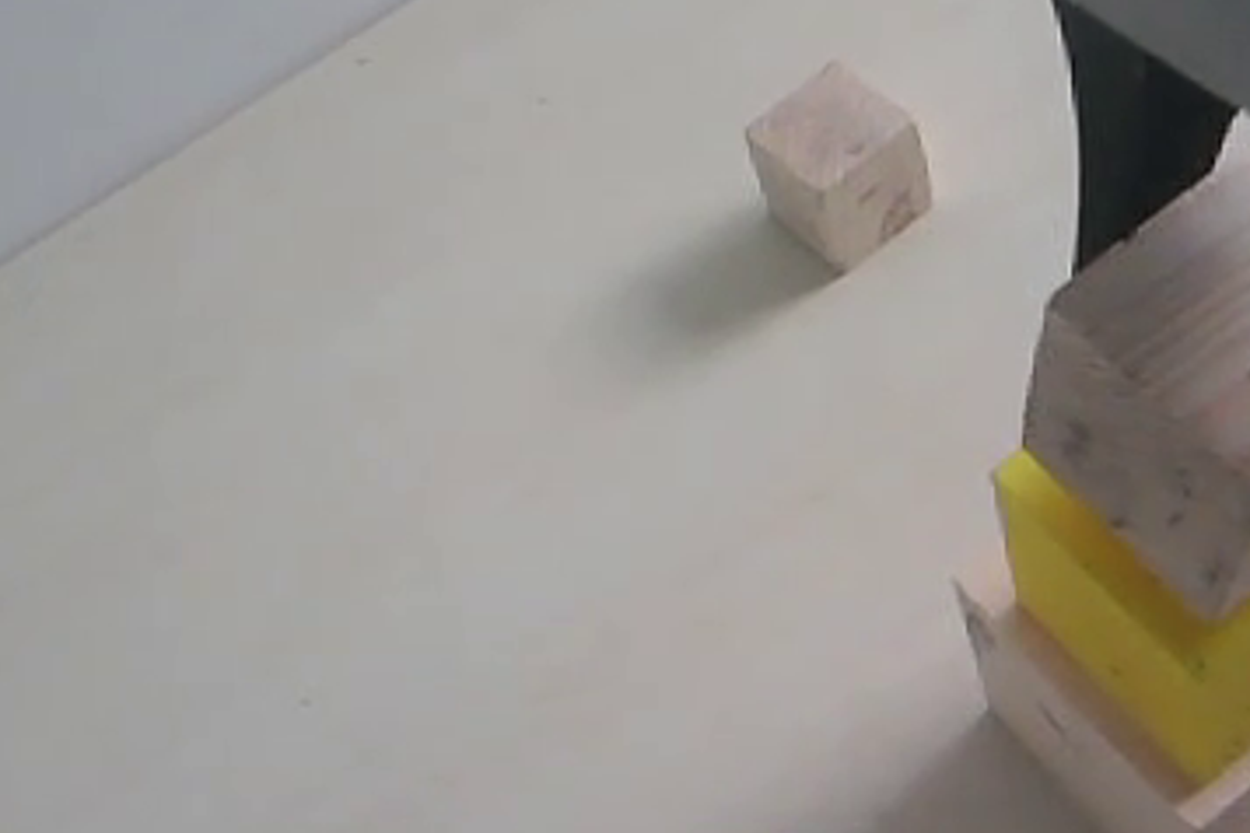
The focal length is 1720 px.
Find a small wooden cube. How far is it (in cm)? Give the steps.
Pixel: (842, 169)
Opposite edges: (790, 99), (895, 234)
Size in pixels = √((895 − 790)² + (234 − 99)²) = 171 px
Actual size ≈ 5.3 cm
Depth = focal length × actual size ÷ size in pixels = 1720 × 5.3 ÷ 171 = 53.3 cm
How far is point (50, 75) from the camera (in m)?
0.585
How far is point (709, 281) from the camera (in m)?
0.559
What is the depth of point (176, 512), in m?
0.553
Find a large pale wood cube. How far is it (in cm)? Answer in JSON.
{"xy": [1223, 362], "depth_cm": 27.0}
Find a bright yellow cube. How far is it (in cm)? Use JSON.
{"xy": [1209, 687], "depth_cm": 31.9}
